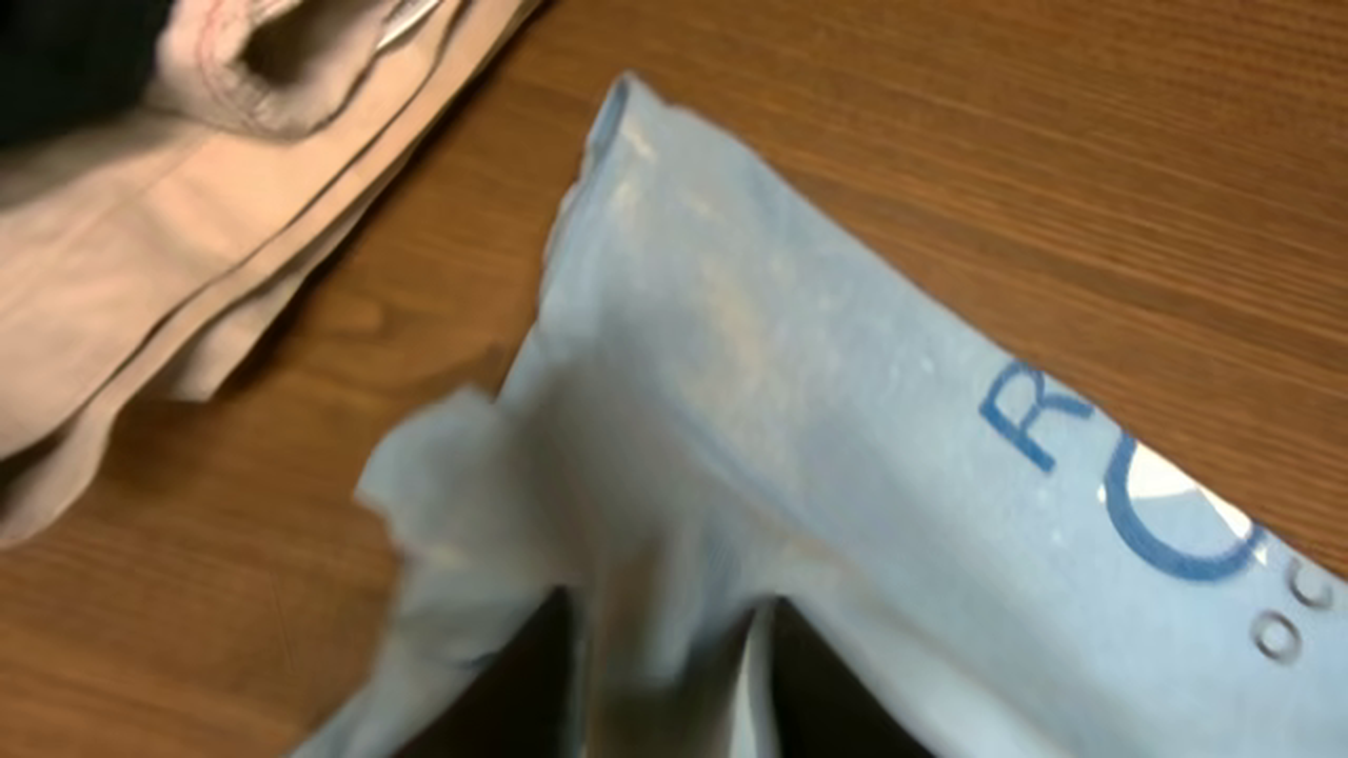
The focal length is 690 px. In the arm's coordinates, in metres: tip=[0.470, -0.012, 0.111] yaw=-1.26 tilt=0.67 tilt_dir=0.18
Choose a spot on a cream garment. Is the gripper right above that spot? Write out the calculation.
Cream garment: pixel (49, 483)
Going straight down, the gripper lands at: (636, 570)
Offset right in the picture ≈ -0.129 m
Offset up in the picture ≈ 0.020 m
Picture right, in the arm's axes = (cos(yaw), sin(yaw)) = (cos(-1.26), sin(-1.26)) = (0.306, -0.952)
Picture up, in the arm's axes = (-sin(yaw), cos(yaw)) = (0.952, 0.306)
Move = offset right × picture right + offset up × picture up = -0.129 × (0.306, -0.952) + 0.020 × (0.952, 0.306) = (-0.020, 0.129) m
New position = tip + move = (0.470, -0.012) + (-0.020, 0.129) = (0.450, 0.117) m
Distance to move = √((-0.020)² + 0.129²) = 0.131 m
Lined up (within 0.02 m)? 0.131 ≥ 0.02, so no
